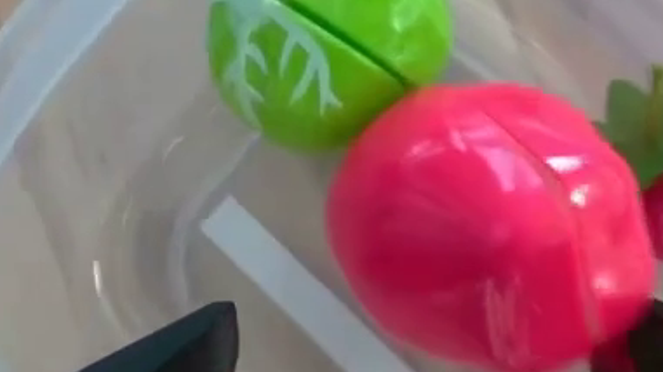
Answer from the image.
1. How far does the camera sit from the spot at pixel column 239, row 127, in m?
It's 0.155 meters away.
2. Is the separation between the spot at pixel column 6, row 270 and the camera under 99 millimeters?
No.
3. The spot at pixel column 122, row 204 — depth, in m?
0.159 meters.
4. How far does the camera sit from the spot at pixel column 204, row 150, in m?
That's 0.156 meters.
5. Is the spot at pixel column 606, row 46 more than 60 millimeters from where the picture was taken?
Yes.
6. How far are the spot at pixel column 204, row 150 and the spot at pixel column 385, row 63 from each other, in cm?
Approximately 7.0 centimeters.
